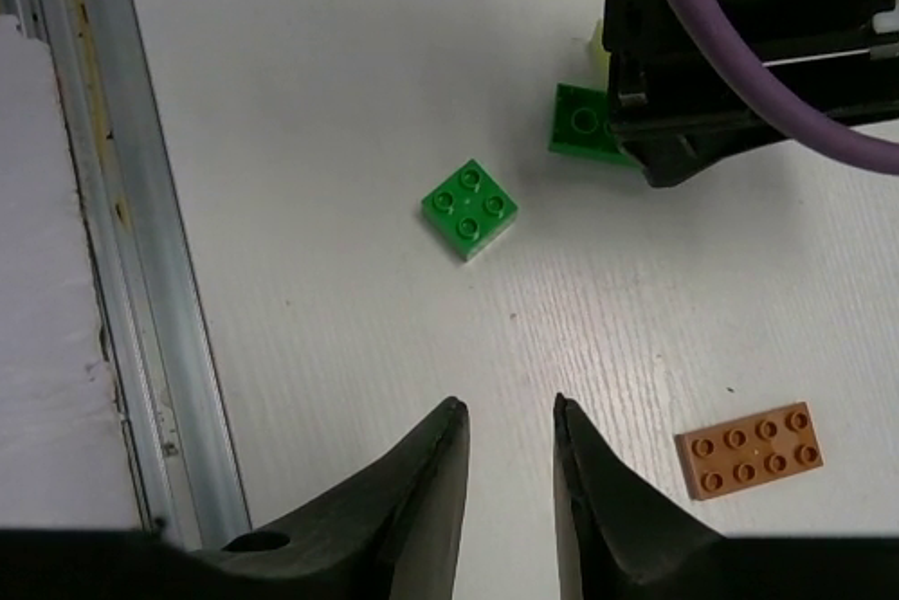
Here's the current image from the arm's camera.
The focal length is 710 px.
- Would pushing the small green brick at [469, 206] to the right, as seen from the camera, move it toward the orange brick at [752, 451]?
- yes
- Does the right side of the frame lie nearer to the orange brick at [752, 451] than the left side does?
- yes
